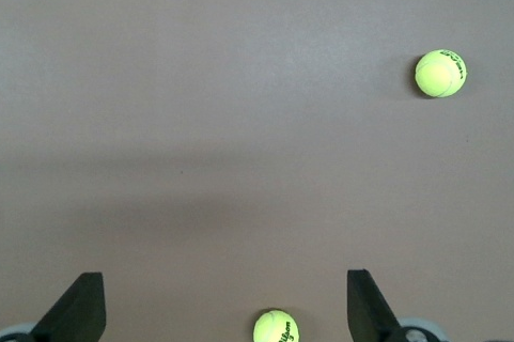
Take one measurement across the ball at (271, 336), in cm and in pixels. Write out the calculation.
Actual span ≈ 6.6 cm
Endpoints: (253, 336), (298, 336)
Apparent span = 298 - 253 = 45 px
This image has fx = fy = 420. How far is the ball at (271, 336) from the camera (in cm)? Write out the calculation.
Depth = focal length * actual span / apparent span = 420 * 6.6 / 45 = 61.6 cm
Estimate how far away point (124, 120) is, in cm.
62.5
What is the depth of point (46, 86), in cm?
62.0
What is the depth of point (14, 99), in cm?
62.2
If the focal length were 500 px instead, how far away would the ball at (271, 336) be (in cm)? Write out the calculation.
Depth = focal length * actual span / apparent span = 500 * 6.6 / 45 = 73.3 cm
